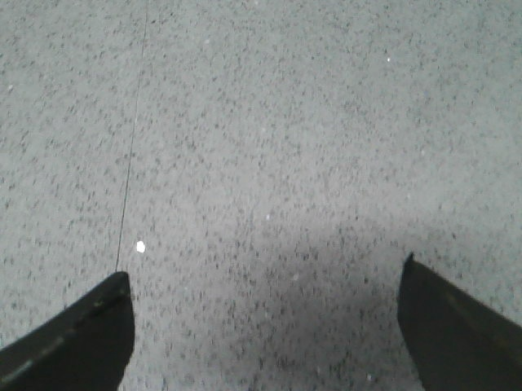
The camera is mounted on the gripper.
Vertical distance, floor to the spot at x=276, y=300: 0.0 centimetres
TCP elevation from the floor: 13.2 centimetres
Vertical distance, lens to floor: 25.1 centimetres
